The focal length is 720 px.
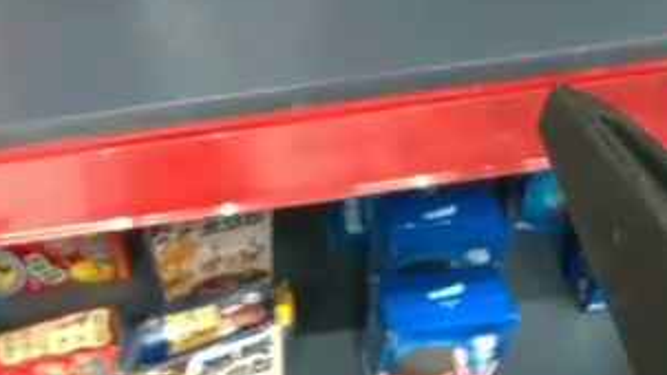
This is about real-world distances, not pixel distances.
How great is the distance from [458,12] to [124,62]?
14.6cm

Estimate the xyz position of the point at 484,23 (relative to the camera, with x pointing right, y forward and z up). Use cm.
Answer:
(6.3, 32.3, 7.0)

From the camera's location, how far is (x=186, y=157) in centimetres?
28.2

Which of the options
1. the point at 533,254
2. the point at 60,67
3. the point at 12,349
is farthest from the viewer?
the point at 533,254

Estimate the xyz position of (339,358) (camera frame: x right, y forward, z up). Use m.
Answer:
(0.002, 0.690, -0.156)

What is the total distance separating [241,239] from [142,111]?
0.374m

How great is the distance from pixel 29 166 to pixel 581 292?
60.7 cm

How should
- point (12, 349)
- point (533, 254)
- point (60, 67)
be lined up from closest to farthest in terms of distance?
point (60, 67), point (12, 349), point (533, 254)

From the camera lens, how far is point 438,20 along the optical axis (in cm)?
32.2

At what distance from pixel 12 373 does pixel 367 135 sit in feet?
1.413

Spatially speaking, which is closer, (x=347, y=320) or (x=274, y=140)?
(x=274, y=140)

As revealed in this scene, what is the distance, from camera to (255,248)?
65.2cm

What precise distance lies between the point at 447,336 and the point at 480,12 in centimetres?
31.2

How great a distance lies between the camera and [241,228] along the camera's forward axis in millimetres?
637

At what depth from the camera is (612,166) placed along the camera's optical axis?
0.363 ft

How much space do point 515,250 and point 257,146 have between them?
541 mm

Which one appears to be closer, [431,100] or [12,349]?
[431,100]

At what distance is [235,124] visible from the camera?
11.21 inches

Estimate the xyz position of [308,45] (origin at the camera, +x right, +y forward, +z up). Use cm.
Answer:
(-1.1, 30.8, 6.0)

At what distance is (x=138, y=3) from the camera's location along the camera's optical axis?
1.041 ft

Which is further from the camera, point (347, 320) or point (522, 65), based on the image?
point (347, 320)

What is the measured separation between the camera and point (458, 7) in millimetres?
329

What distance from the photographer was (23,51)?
293mm
